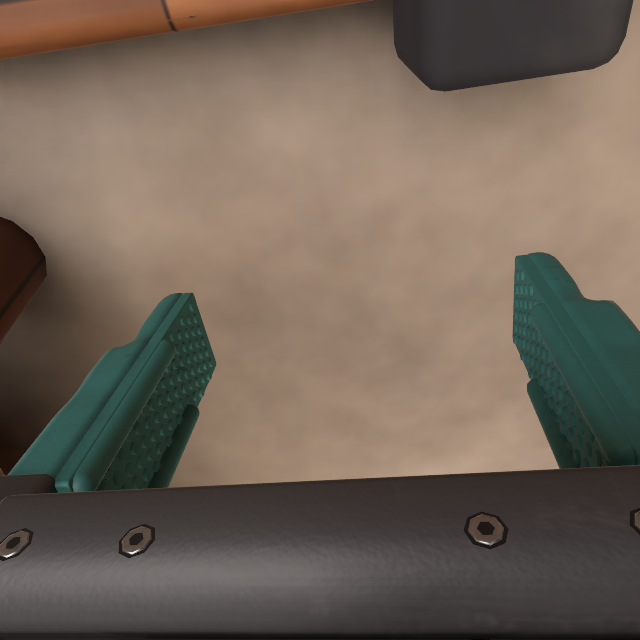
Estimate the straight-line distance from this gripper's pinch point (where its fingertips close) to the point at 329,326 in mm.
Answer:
101

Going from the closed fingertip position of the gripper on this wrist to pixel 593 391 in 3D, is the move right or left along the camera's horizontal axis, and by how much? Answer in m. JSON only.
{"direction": "right", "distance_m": 0.039}

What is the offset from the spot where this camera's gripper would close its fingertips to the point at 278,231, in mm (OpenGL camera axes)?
(-28, 37, -67)

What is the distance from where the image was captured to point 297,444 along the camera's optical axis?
309 mm

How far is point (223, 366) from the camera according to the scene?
0.266 meters

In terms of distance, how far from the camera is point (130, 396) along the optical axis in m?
0.111

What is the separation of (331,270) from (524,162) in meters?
0.094

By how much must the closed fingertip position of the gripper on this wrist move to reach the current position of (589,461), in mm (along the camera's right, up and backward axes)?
(42, -29, 57)

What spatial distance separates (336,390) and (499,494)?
8.75 inches

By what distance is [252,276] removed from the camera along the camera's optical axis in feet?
0.765

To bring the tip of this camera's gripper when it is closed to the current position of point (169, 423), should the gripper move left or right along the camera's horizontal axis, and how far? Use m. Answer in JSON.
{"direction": "left", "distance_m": 0.049}

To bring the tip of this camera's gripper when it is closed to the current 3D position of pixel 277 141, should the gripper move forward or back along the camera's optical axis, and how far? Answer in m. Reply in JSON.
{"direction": "forward", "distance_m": 0.043}

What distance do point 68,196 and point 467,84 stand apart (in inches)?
6.31

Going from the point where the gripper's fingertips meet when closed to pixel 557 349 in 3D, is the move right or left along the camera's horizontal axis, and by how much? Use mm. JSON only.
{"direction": "right", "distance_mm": 39}

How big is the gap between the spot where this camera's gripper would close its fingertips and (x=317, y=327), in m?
0.101

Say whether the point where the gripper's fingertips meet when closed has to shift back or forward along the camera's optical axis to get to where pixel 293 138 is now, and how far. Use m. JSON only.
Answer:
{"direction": "forward", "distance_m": 0.043}

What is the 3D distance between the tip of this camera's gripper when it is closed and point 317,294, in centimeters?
9.0

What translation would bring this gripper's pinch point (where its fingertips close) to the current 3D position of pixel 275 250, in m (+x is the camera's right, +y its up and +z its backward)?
(-0.030, 0.030, -0.072)

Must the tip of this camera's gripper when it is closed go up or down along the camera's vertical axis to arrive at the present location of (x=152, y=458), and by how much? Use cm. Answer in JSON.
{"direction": "down", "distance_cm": 3.5}

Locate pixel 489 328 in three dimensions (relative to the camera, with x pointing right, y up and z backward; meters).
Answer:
(0.089, -0.004, -0.261)
